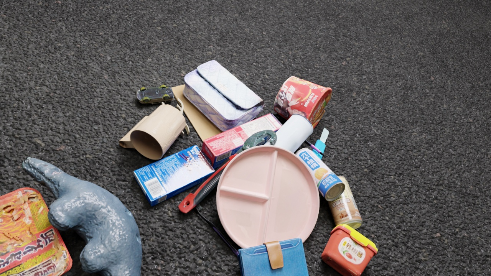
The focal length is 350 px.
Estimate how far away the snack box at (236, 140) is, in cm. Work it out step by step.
Edge pixels: (205, 156), (273, 114)
Actual span across the line of sight ≈ 19.5 cm
Apparent span = √((273 − 205)² + (156 − 114)²) = 80 px
Depth = focal length × actual span ÷ apparent span = 350 × 19.5 ÷ 80 = 85.3 cm
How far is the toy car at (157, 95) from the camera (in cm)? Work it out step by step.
Edge pixels: (136, 96), (173, 92)
Actual span across the line of sight ≈ 9.4 cm
Apparent span = √((173 − 136)² + (96 − 92)²) = 37 px
Depth = focal length × actual span ÷ apparent span = 350 × 9.4 ÷ 37 = 88.9 cm
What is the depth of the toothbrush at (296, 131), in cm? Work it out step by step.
Edge pixels: (303, 116), (276, 146)
Actual span across the line of sight ≈ 10.7 cm
Apparent span = √((303 − 276)² + (146 − 116)²) = 40 px
Depth = focal length × actual span ÷ apparent span = 350 × 10.7 ÷ 40 = 93.6 cm
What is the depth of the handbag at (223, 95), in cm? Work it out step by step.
Edge pixels: (197, 67), (252, 119)
Actual span across the line of sight ≈ 19.9 cm
Apparent span = √((252 − 197)² + (119 − 67)²) = 76 px
Depth = focal length × actual span ÷ apparent span = 350 × 19.9 ÷ 76 = 91.6 cm
